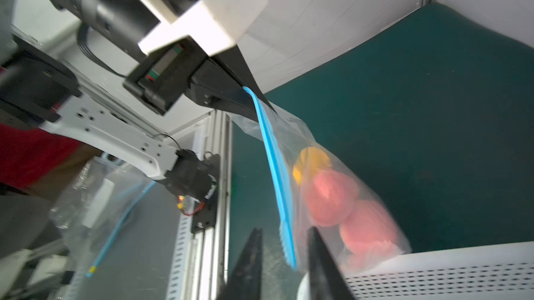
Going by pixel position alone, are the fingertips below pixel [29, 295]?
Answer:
No.
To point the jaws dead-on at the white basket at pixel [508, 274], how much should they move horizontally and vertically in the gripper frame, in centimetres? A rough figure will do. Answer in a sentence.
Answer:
To line the gripper up with the white basket at pixel [508, 274] in its own frame, it should move 24 centimetres to the right and 14 centimetres down.
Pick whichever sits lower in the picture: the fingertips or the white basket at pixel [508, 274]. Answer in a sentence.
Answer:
The white basket at pixel [508, 274] is lower in the picture.
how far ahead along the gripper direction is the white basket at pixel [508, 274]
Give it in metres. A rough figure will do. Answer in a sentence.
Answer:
The fingertips would draw even with the white basket at pixel [508, 274] after a forward move of 0.06 metres.
